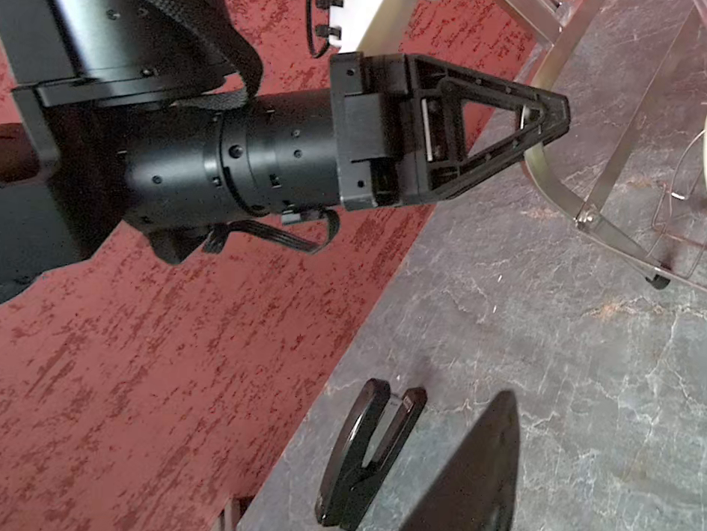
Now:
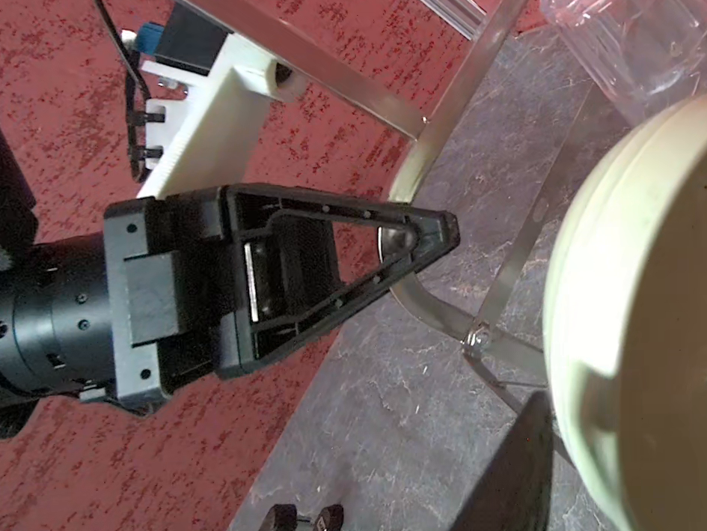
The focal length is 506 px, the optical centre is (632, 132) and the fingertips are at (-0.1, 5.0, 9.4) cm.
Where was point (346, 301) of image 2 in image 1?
[493, 156]
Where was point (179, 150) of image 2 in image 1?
[365, 25]
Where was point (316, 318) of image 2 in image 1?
[472, 165]
